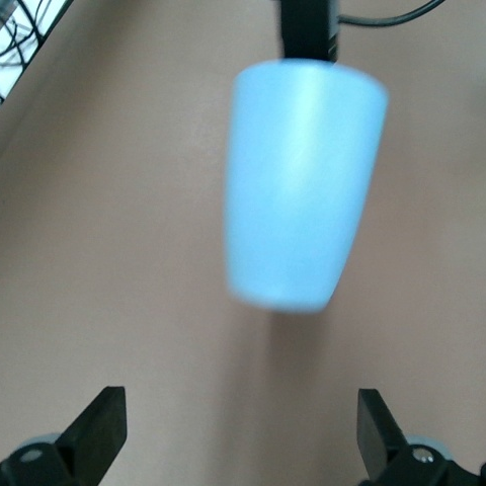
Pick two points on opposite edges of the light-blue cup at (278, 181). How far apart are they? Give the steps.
Actual size ≈ 9.4 cm
Edge pixels: (227, 172), (364, 197)
Size in the image = sqrt((364 - 227)^2 + (197 - 172)^2) = 139 px
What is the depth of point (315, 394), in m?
0.532
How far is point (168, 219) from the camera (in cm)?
59.9
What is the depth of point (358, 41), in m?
0.882
